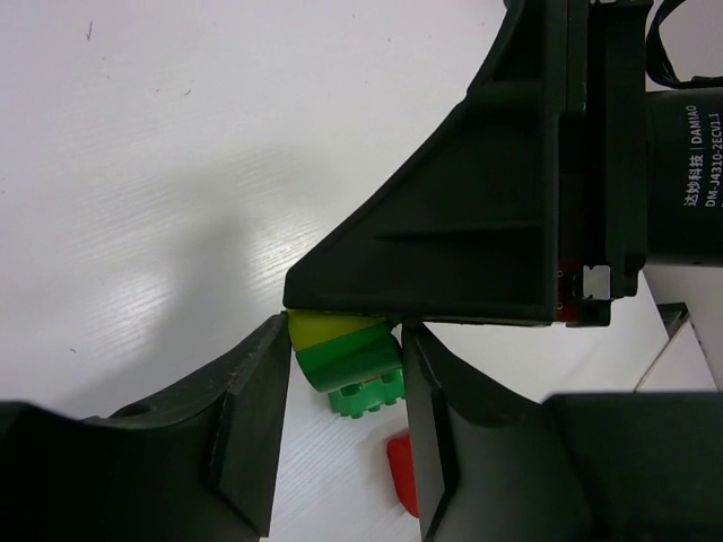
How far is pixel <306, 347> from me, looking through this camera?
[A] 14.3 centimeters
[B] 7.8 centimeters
A
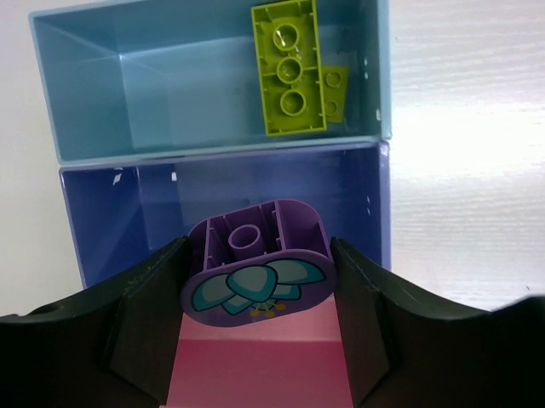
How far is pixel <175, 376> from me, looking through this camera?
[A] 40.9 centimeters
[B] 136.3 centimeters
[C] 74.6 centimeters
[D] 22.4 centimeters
D
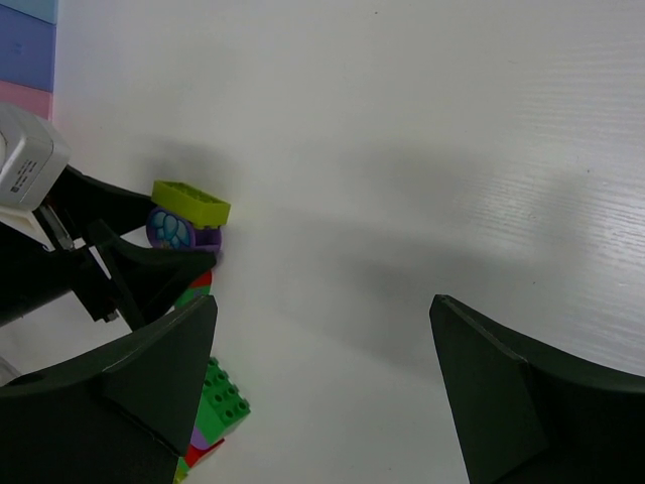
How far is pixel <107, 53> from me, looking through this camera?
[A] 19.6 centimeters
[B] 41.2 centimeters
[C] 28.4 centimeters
B
